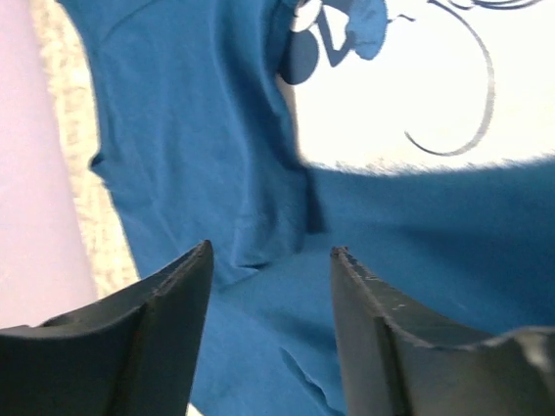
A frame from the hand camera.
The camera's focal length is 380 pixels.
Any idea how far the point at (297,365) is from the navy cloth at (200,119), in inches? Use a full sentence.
The point at (297,365) and the navy cloth at (200,119) sit about 6.3 in from each other.

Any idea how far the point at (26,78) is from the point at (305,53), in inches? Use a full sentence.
The point at (26,78) and the point at (305,53) sit about 15.7 in from each other.

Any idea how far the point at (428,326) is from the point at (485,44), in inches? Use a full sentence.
The point at (428,326) and the point at (485,44) sit about 4.0 in from each other.

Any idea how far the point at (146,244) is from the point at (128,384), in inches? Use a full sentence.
The point at (146,244) and the point at (128,384) sit about 10.7 in from each other.

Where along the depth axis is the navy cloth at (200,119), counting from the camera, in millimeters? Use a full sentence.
The depth of the navy cloth at (200,119) is 241 mm.

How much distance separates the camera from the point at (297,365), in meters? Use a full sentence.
Looking through the camera, the point at (297,365) is about 0.227 m away.

